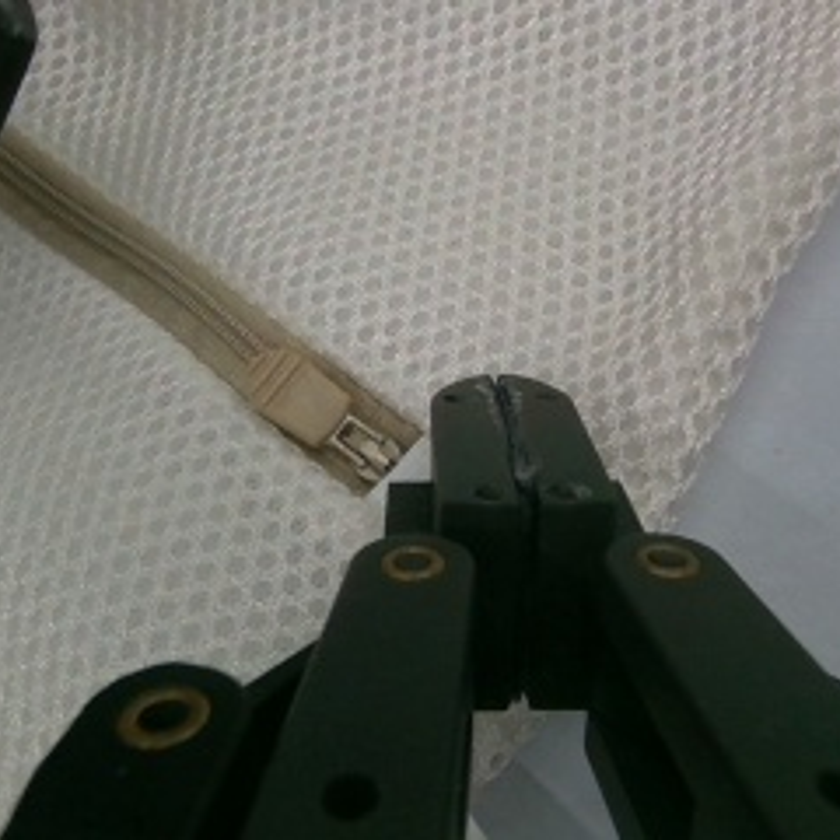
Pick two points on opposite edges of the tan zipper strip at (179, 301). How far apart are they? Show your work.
Real size ≈ 1.2 cm
Edge pixels: (162, 324), (205, 269)
Size in the image = √((205 − 162)² + (324 − 269)²) = 70 px
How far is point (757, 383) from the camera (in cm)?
11.3
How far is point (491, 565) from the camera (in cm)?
7.4
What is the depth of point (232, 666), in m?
0.094
